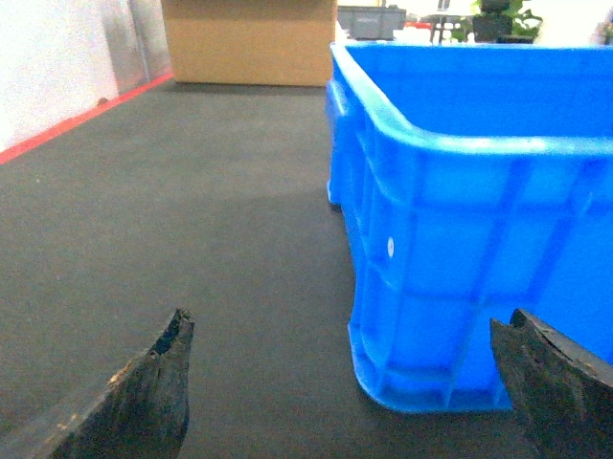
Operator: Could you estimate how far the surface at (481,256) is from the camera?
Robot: 16.8 centimeters
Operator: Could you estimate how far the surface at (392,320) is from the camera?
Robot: 19.7 centimeters
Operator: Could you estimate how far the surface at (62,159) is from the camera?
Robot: 62.2 centimeters
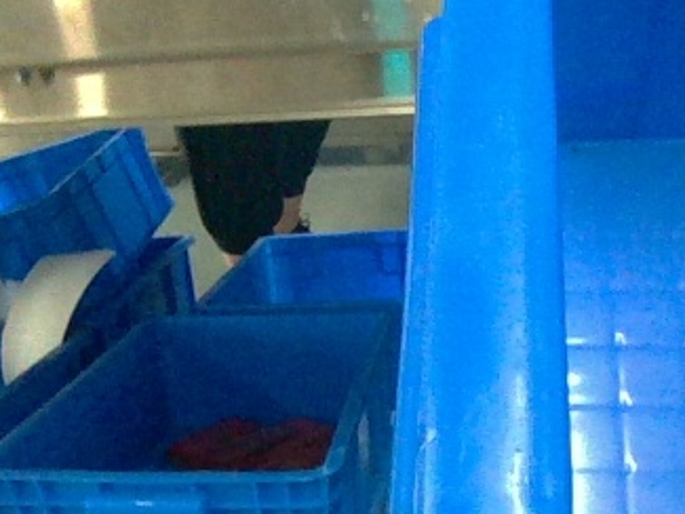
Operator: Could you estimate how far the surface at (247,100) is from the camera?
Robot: 42.0 centimeters
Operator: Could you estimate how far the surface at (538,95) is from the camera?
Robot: 11.8 centimeters
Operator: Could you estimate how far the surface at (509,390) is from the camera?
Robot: 9.2 centimeters
